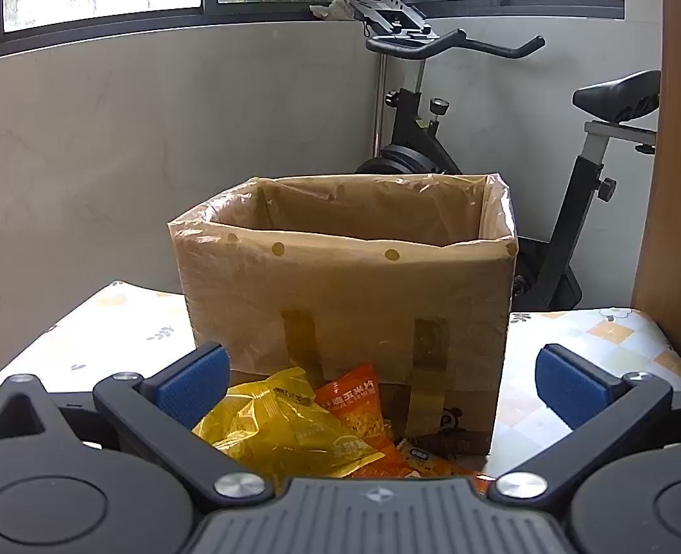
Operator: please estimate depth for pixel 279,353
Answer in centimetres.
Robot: 43.3 cm
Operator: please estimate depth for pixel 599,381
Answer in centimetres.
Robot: 9.5 cm
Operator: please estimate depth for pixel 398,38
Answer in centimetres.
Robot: 115.5 cm
